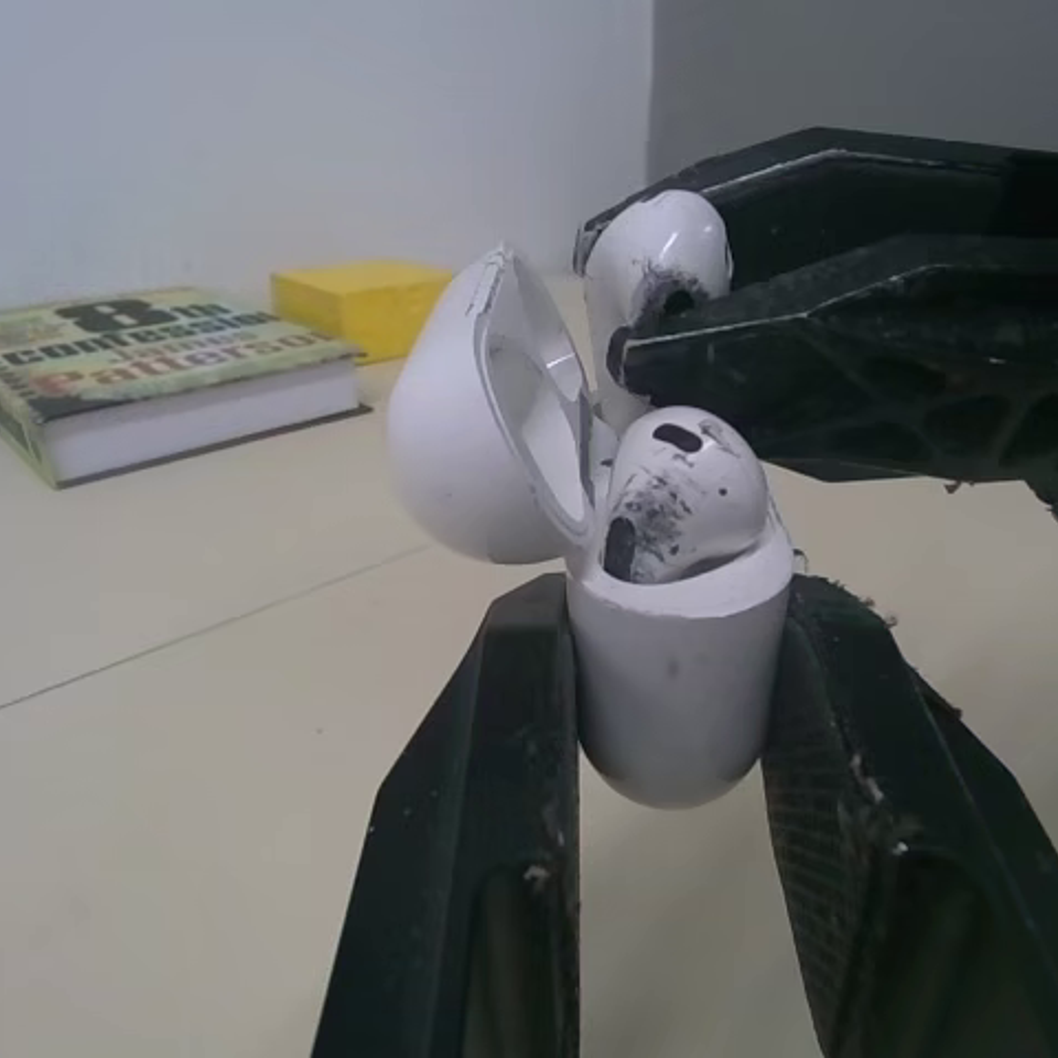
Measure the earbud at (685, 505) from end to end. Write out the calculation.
Real size ≈ 1.5 cm
Edges: (685, 408), (685, 578)
Size in pixels = 578 - 408 = 170 px
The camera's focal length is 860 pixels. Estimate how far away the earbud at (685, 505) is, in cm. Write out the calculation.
Depth = focal length * real size / size in pixels = 860 * 1.5 / 170 = 7.6 cm
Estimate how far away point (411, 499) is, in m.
0.071
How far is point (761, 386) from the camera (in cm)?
8.5
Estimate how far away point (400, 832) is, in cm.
6.2
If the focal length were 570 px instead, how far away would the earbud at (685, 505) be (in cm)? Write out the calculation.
Depth = focal length * real size / size in pixels = 570 * 1.5 / 170 = 5.0 cm
